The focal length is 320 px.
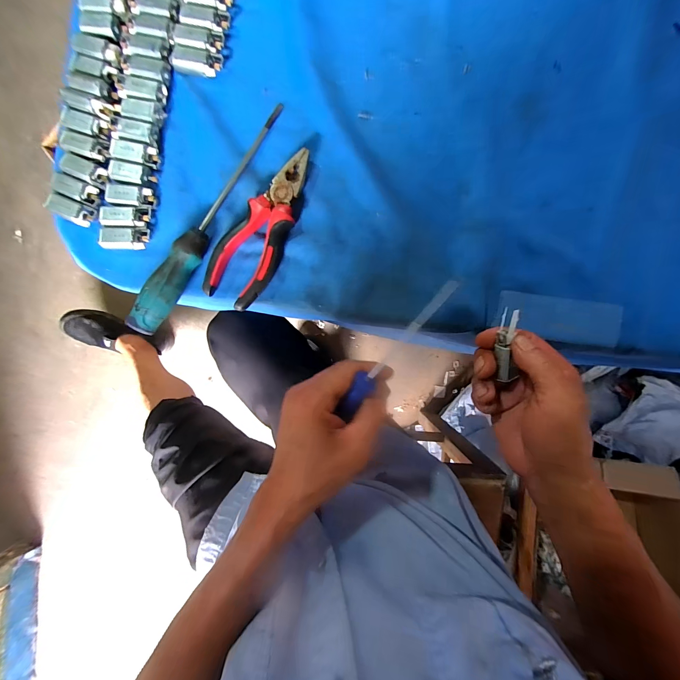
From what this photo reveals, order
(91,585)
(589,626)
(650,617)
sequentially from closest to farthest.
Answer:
(650,617)
(589,626)
(91,585)

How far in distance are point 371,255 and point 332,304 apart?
0.060 m

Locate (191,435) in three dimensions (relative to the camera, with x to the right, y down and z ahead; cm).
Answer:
(-26.9, 17.3, 57.2)

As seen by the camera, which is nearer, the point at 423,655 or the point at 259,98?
the point at 423,655

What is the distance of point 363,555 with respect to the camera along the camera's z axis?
29.4cm

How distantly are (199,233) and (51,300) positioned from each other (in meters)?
1.036

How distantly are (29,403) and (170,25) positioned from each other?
3.877 feet

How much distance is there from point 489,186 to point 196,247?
28.3cm

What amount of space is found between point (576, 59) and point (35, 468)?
1502 millimetres

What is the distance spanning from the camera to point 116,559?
112.6 cm

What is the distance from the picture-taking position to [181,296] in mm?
301

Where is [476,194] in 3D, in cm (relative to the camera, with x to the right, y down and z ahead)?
(13.0, -13.8, 29.9)

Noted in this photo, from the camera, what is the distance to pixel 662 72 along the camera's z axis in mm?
293

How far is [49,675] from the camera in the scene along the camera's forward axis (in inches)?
38.19

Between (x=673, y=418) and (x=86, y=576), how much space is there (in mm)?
1747

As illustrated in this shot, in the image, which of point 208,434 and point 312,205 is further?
point 208,434

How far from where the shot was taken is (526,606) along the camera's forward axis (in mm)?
278

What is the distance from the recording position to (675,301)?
0.292 meters

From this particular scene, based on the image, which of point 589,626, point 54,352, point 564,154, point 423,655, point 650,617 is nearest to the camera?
point 423,655

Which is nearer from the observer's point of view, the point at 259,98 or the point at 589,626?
the point at 589,626

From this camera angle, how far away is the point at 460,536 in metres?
0.326

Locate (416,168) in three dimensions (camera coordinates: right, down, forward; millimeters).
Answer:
(73, -165, 303)

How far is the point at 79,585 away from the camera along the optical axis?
1.044 metres
